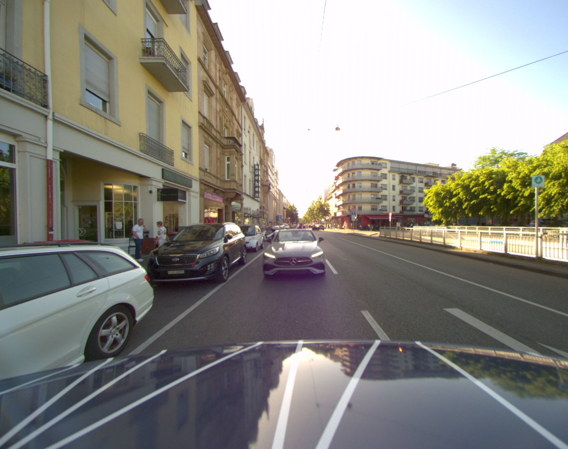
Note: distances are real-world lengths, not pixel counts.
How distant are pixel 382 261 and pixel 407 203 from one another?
57.6 m

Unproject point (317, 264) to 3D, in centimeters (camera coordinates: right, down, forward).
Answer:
(98, 114, 638)

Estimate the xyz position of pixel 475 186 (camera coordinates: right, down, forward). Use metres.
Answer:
(20.80, -4.09, 23.06)

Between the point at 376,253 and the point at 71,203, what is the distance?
14.0 meters

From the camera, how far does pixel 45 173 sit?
651 centimetres

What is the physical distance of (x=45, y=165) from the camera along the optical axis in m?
6.52

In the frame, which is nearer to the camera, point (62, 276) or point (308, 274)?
point (62, 276)

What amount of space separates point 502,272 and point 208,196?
1668cm

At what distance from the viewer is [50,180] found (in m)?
6.72

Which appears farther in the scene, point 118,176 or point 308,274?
point 118,176

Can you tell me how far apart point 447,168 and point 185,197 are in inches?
3044

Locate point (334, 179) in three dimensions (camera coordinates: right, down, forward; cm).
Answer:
(1593, -1402, 6985)

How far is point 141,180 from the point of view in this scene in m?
10.8

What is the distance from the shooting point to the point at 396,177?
59.0 metres

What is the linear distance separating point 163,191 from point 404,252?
42.6 feet

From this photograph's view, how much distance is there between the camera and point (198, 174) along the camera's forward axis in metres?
15.7

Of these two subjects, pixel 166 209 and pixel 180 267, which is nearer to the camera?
pixel 180 267

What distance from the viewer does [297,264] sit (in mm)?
6257

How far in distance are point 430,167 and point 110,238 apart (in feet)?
244

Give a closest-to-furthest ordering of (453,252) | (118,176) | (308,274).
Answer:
(308,274)
(118,176)
(453,252)

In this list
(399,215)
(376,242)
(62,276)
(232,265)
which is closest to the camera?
(62,276)

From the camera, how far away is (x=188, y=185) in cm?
1417

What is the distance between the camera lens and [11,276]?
225 centimetres
